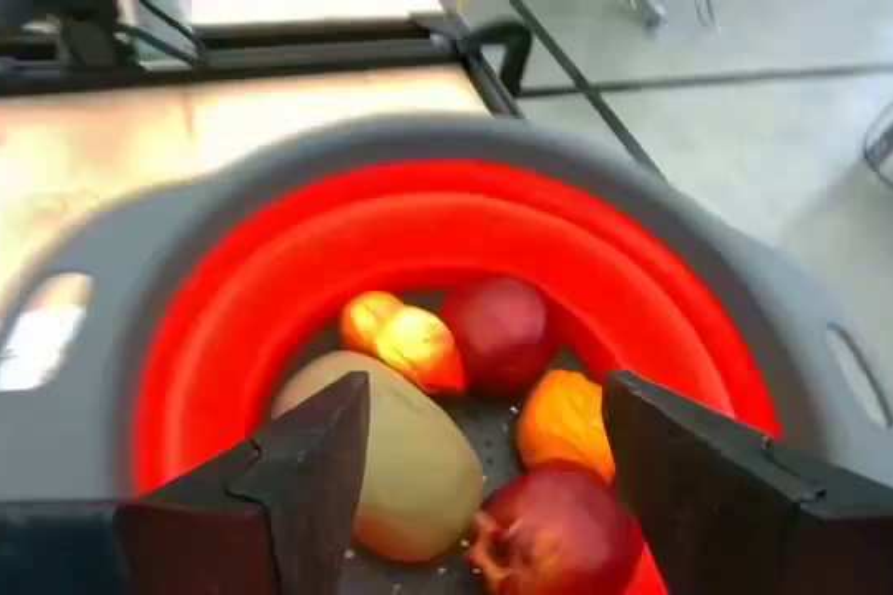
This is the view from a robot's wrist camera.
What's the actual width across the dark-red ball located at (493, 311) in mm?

36

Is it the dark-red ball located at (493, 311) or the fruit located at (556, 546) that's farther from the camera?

dark-red ball

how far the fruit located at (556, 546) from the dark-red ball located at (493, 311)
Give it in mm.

80

